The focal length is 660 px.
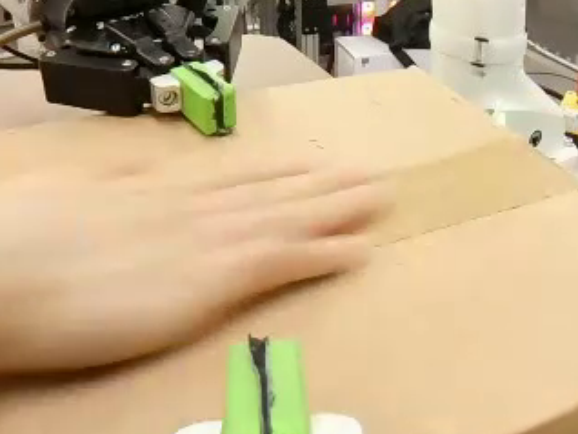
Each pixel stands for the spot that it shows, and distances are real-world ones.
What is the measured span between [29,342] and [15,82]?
0.612 metres

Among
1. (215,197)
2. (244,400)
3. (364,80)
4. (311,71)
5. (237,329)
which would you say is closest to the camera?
(244,400)

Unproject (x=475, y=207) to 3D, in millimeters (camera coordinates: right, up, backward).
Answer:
(73, 3, -251)

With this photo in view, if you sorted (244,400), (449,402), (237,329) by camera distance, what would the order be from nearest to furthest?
(244,400), (449,402), (237,329)

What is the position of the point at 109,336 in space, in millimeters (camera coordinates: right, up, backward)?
(-50, -34, -177)

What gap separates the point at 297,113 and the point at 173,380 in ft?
0.615

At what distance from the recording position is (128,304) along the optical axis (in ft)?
0.600

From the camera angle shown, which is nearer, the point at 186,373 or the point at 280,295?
the point at 186,373

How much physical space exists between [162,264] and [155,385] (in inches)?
1.57

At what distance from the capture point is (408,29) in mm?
2067

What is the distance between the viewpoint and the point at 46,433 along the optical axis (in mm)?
158

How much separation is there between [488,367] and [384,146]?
14.1 cm

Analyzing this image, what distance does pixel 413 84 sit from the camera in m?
0.362

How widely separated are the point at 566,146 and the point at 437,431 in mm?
740

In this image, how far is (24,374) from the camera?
0.576 ft

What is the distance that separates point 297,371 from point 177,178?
15.6 cm

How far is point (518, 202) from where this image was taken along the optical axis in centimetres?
25.3

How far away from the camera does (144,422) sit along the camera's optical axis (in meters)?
0.163

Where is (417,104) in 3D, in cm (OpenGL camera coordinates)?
(6.8, 5.8, -33.9)

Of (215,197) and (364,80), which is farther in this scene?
(364,80)

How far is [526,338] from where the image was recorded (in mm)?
188

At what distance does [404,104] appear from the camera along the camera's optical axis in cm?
34.0

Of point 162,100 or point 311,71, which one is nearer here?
point 162,100
